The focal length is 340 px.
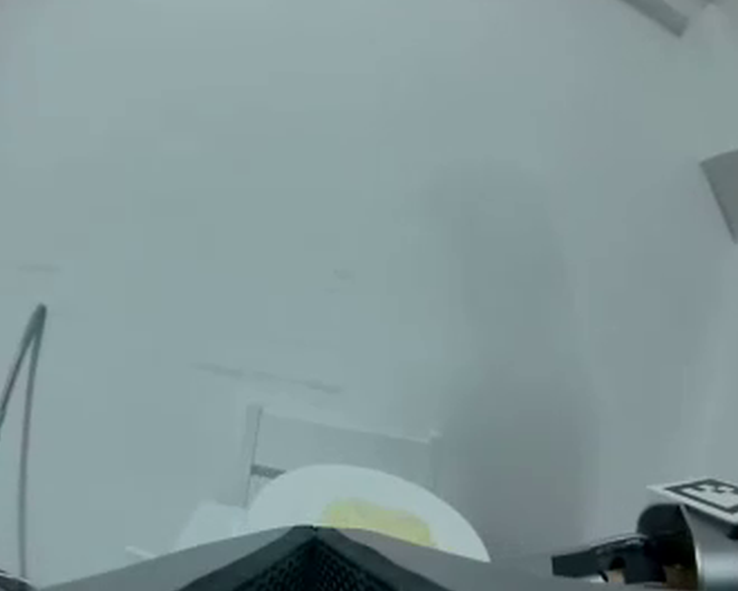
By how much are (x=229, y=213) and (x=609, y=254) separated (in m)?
0.756

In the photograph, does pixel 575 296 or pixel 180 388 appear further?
pixel 575 296

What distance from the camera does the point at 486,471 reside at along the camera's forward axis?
0.597 meters

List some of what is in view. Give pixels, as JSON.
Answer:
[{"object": "plate", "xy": [361, 493]}]

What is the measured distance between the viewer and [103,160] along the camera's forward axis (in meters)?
0.560

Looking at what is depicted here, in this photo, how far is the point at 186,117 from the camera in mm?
586

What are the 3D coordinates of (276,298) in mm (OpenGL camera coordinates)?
(-161, -3, -579)

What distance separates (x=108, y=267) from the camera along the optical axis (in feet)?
1.789

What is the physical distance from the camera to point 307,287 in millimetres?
587

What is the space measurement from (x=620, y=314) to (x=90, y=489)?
3.946 ft

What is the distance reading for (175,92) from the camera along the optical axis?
587 millimetres

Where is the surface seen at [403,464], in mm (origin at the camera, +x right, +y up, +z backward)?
(69, -294, -549)

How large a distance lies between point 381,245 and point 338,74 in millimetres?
351

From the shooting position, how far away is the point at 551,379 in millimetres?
628

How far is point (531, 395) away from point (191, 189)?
2.468ft

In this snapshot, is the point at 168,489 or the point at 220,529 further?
the point at 168,489

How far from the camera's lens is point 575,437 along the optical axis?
2.059 feet
